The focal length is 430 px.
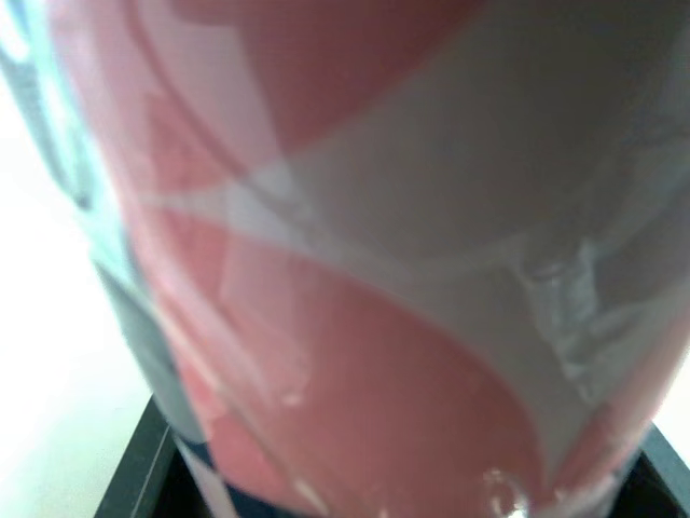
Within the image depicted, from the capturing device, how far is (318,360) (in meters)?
0.102

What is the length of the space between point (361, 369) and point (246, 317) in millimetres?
33

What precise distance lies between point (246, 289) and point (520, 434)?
7.6 centimetres

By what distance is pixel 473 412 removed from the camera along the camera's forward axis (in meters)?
0.096

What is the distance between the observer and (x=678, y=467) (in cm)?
6.5

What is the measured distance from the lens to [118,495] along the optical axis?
0.195ft

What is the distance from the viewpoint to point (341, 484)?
0.082 metres

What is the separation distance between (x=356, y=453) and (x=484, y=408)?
0.105 feet

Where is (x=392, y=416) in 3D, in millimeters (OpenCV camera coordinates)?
(11, 35, 94)

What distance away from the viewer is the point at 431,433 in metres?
0.092

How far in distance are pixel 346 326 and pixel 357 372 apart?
1.3 cm

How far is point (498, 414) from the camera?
96mm

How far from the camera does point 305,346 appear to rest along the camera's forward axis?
0.104 metres

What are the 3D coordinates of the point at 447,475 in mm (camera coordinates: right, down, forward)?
(21, 45, 86)

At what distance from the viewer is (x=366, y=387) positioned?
97mm

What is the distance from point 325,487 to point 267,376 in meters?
0.028

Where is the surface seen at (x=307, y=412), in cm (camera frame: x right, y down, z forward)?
(-0.8, 3.4, 9.2)
